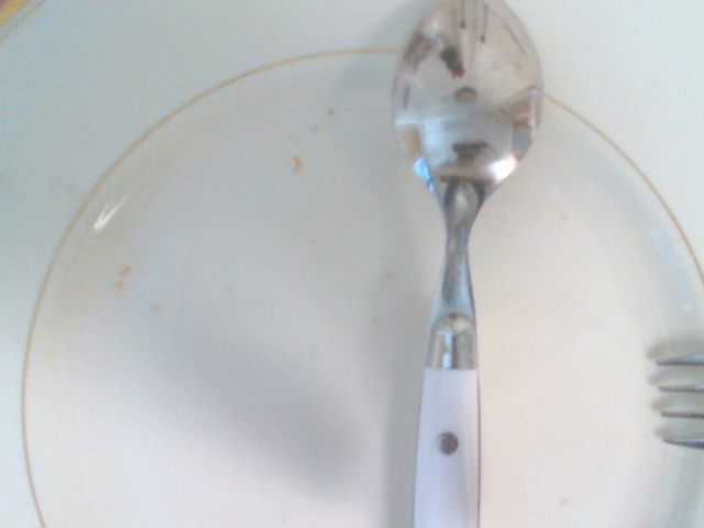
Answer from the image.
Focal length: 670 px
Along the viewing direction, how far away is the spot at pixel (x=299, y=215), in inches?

The z-distance from the camera to the spot at pixel (x=299, y=215) is 7.0 inches.

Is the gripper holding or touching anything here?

No gripper can be seen in the photo, so nothing is visibly being held or touched by one.

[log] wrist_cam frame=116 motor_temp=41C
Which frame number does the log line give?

Frame 116

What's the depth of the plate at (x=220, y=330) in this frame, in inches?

The depth of the plate at (x=220, y=330) is 6.9 inches.

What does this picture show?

It shows a close view of a white plate with a thin gold ring and a few crumbs, with a white-handled metal spoon over it and the tines of a fork at the right edge.

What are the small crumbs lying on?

The crumbs are on the plate.

